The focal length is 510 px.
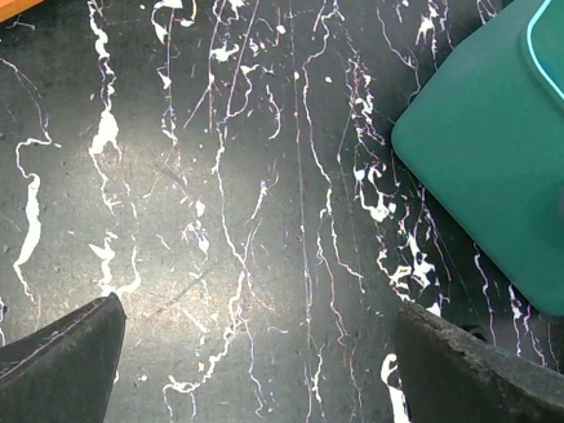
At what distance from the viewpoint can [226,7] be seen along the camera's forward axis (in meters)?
0.352

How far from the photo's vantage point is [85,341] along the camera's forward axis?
11.7 centimetres

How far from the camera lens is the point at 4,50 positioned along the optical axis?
27.3 centimetres

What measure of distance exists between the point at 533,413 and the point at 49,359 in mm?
87

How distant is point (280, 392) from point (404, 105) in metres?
0.242

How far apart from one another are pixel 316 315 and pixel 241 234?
0.228 feet

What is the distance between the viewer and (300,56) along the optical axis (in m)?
0.371

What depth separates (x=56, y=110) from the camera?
10.89 inches

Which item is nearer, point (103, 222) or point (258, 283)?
point (103, 222)

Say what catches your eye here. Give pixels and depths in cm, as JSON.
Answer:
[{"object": "medicine kit", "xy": [503, 156], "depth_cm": 32.4}]

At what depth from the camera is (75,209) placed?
0.870 ft

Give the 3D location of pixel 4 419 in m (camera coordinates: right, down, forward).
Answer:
(-0.046, 0.035, 0.080)

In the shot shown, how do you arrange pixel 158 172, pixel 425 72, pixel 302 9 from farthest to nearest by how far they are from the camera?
pixel 425 72 > pixel 302 9 > pixel 158 172

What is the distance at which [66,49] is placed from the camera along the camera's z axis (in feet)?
0.951

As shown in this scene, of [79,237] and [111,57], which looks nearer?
[79,237]

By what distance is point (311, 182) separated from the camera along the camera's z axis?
342mm

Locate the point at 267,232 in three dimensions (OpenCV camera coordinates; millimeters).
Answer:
(-9, 14, 316)

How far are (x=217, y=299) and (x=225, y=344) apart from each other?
26mm
